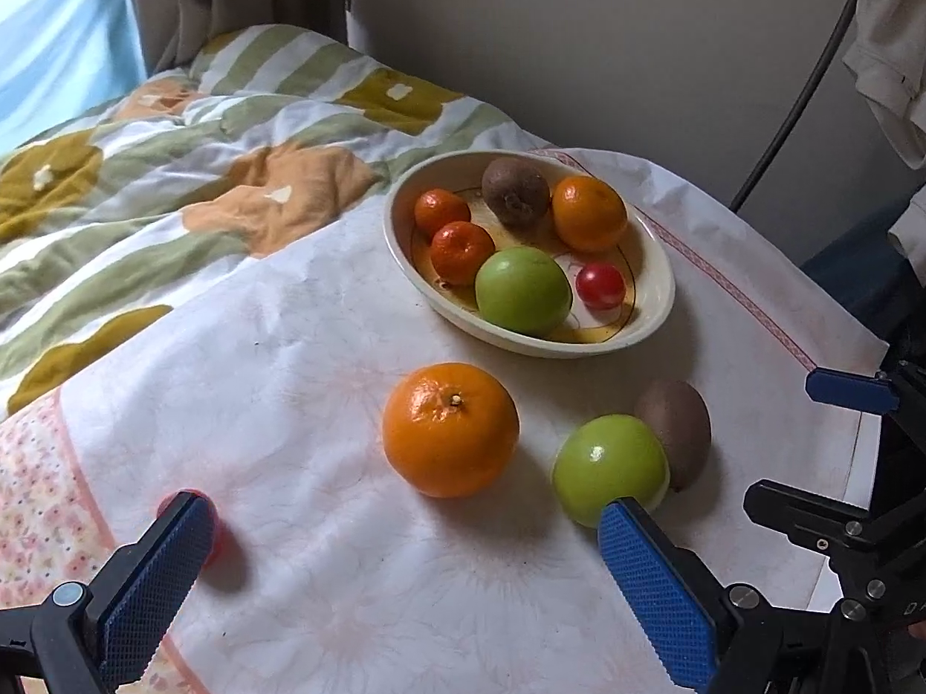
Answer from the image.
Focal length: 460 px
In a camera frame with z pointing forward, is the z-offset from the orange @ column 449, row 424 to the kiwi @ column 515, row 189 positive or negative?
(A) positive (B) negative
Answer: A
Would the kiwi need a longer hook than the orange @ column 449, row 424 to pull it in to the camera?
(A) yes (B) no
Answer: A
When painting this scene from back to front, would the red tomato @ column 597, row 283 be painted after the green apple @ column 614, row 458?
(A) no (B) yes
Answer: A
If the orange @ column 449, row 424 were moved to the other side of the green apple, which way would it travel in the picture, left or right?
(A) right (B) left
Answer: A
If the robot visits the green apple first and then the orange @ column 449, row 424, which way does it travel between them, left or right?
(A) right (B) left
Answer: B
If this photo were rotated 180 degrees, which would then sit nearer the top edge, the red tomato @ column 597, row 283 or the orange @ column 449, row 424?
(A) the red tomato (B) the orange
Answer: B
